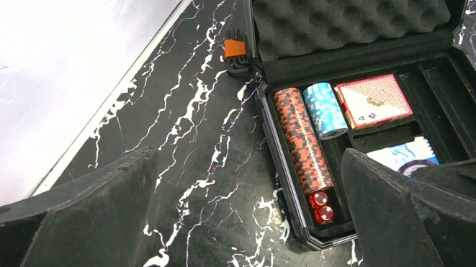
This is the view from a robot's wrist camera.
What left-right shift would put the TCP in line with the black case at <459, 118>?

Right 12.0 inches

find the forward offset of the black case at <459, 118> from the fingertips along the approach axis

About 8.1 inches

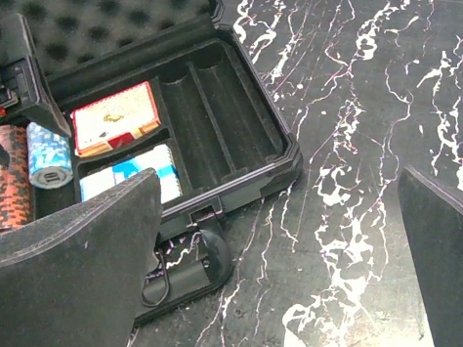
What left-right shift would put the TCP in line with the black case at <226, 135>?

Left 2.3 inches

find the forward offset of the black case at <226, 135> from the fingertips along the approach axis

About 7.7 inches

